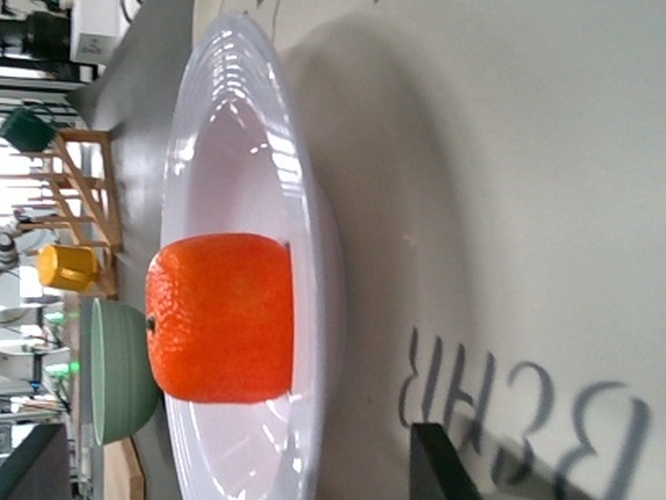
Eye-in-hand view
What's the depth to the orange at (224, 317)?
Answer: around 22.0 cm
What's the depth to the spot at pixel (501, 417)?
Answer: around 14.8 cm
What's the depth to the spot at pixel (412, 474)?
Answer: around 14.9 cm
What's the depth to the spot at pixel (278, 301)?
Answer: around 22.5 cm
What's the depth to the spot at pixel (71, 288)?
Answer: around 91.6 cm
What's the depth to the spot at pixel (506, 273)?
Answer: around 14.6 cm
